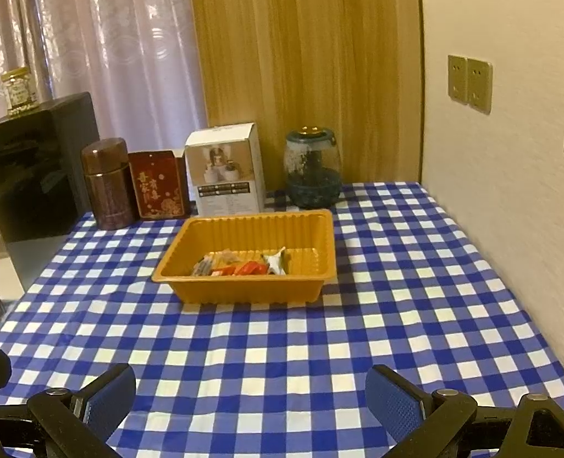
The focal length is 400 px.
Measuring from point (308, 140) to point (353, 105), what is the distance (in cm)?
17.4

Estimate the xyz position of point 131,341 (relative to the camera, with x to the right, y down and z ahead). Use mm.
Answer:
(-222, 164, 563)

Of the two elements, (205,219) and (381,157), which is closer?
(205,219)

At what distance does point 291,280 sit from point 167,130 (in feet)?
4.707

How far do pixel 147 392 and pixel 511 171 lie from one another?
2.071 feet

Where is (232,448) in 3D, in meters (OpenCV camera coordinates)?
(-0.051, 0.235, 0.394)

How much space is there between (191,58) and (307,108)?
93.7cm

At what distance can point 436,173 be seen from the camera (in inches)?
36.27

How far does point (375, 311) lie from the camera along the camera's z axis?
23.28 inches

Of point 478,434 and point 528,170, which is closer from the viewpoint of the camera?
point 478,434

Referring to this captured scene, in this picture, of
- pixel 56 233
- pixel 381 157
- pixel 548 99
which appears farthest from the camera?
pixel 56 233

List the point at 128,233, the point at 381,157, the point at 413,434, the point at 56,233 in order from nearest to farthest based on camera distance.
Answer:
the point at 413,434, the point at 128,233, the point at 381,157, the point at 56,233

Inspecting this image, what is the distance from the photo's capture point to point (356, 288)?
2.112ft

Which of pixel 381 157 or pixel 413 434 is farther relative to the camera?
pixel 381 157

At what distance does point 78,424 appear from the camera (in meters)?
0.070

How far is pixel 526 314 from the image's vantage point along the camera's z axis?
0.542 metres

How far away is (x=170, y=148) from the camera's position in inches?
72.03

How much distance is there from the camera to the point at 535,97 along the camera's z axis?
485mm

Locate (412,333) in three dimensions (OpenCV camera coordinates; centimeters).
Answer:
(18.4, 14.2, 54.1)

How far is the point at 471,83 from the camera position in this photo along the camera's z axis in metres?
0.672

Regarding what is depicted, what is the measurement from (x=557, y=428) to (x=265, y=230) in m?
0.702

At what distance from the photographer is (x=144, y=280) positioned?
70.7 cm

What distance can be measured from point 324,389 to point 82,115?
110.0cm
